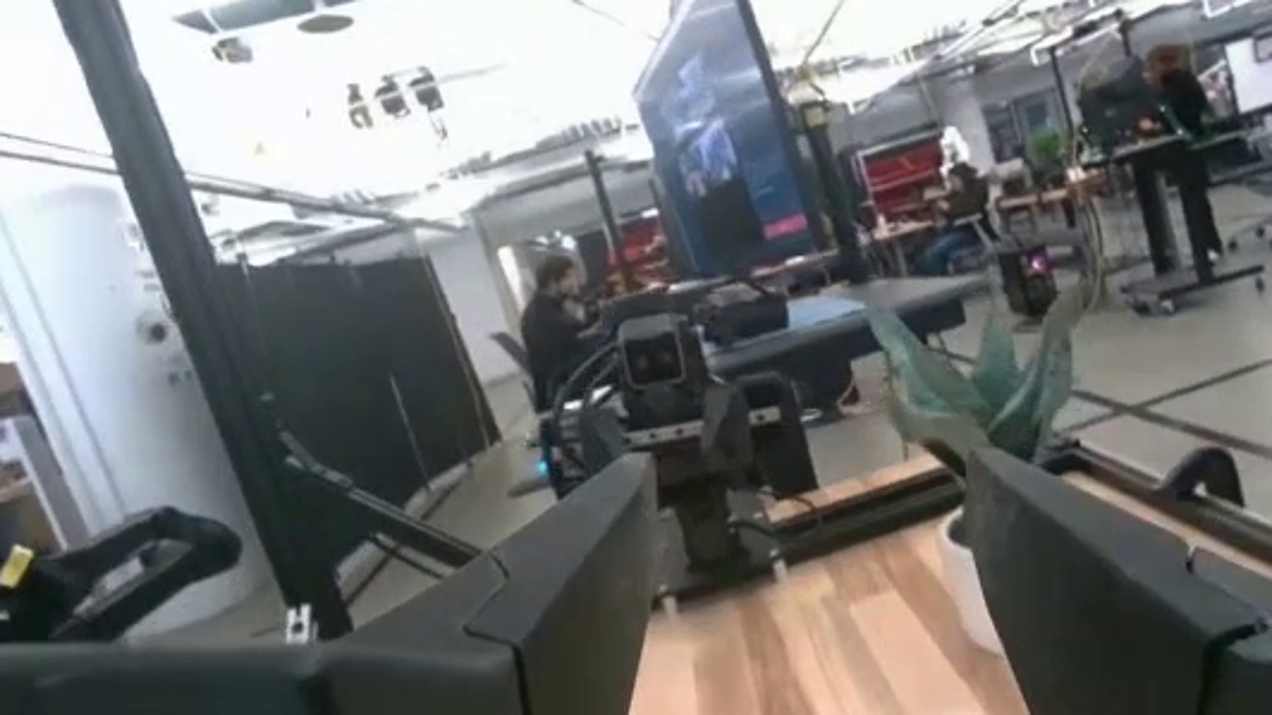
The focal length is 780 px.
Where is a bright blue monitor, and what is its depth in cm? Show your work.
Position in the image: (740, 211)
Edges: (679, 7), (753, 264)
Span in the image = √((753 − 679)² + (264 − 7)²) = 267 px
True span ≈ 42.3 cm
Depth = focal length × true span ÷ span in the image = 780 × 42.3 ÷ 267 = 123.6 cm
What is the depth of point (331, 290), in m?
4.79
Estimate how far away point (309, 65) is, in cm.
465.6
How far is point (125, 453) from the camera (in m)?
3.67
